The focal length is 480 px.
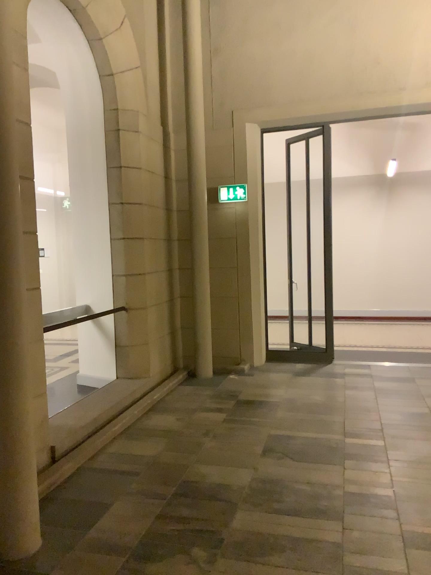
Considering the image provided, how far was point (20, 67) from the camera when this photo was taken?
239 cm

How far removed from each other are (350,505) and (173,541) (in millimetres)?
1060

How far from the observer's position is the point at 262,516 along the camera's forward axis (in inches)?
107

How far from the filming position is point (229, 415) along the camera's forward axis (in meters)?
4.38

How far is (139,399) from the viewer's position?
476 cm

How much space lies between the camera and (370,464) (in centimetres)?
330

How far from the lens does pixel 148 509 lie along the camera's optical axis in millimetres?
2820

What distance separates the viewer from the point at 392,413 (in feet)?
13.9

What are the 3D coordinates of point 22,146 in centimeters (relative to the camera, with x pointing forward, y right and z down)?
(240, -97, -68)

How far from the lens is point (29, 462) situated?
8.02 ft

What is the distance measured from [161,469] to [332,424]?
1.54m

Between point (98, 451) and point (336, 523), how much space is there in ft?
6.08

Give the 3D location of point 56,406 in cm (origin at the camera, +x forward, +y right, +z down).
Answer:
(453, -151, 119)

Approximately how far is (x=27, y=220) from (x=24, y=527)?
1.57m

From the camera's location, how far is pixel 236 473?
3242 millimetres

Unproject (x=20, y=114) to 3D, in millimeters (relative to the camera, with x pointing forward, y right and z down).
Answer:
(2402, -982, -841)

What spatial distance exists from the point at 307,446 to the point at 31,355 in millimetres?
2206
